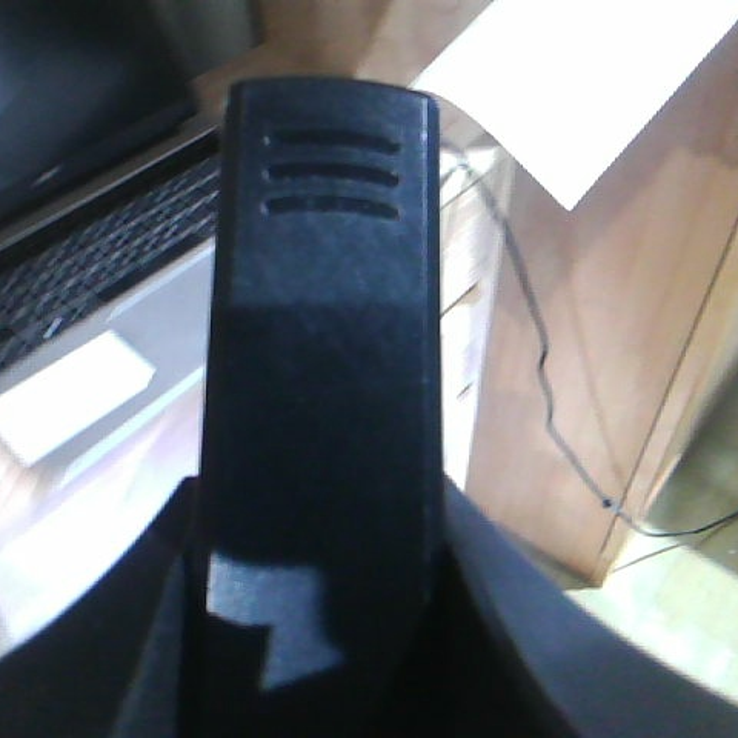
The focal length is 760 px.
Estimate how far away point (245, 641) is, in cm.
7.3
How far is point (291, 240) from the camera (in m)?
0.103
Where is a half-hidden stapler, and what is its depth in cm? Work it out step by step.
Position in the image: (325, 371)
Opposite edges: (205, 408), (440, 408)
Size in pixels = 440 - 205 = 235 px
Real size: about 3.0 cm
Depth = focal length * real size / size in pixels = 760 * 3.0 / 235 = 9.7 cm
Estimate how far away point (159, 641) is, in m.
0.073
